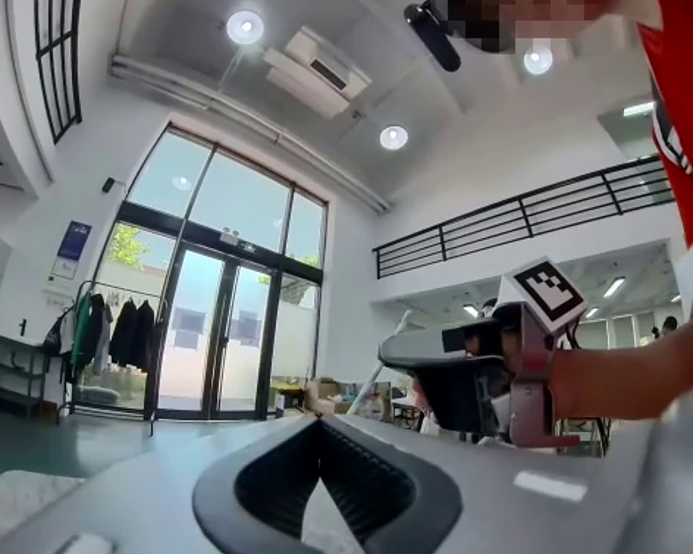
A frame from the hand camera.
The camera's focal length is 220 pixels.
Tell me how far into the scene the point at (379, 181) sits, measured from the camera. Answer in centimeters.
About 573 cm.

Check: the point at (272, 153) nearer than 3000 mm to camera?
nope

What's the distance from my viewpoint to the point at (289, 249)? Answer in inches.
It's about 157 in away.

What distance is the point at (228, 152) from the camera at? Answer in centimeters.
Maybe 348 cm.

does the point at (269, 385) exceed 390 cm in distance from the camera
nope

